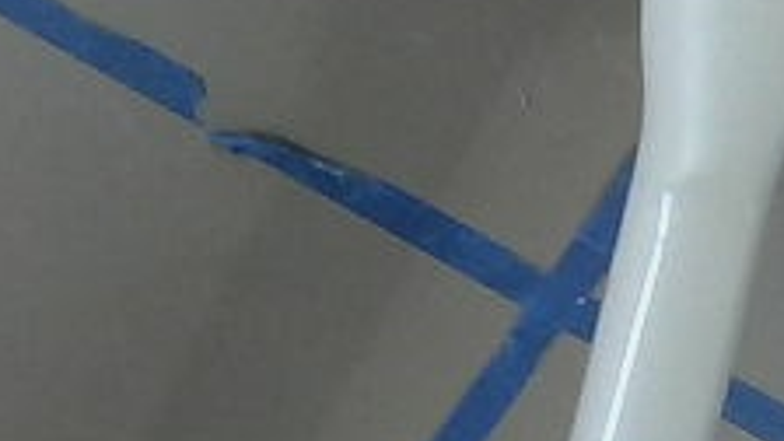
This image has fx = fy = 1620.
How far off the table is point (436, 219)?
0 millimetres.
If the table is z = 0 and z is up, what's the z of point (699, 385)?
64 millimetres.
